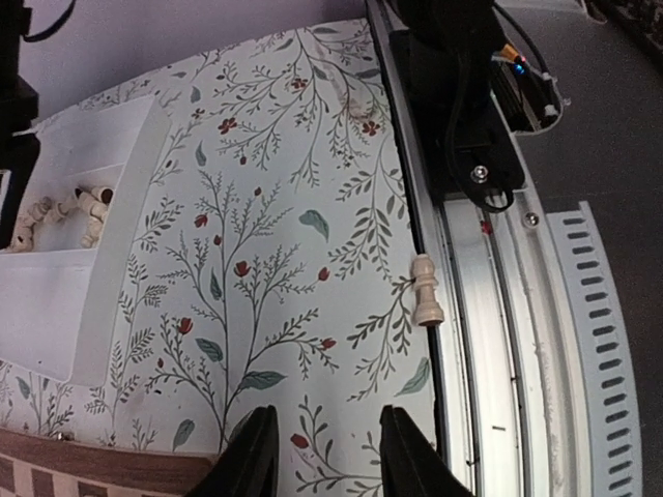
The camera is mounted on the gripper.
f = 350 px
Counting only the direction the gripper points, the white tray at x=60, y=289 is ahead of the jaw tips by 151 millimeters.
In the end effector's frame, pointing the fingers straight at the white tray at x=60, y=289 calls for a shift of 245 millimeters to the left and 61 millimeters down.
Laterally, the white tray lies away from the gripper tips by 245 millimeters to the left.
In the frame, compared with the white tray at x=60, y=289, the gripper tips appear lower.
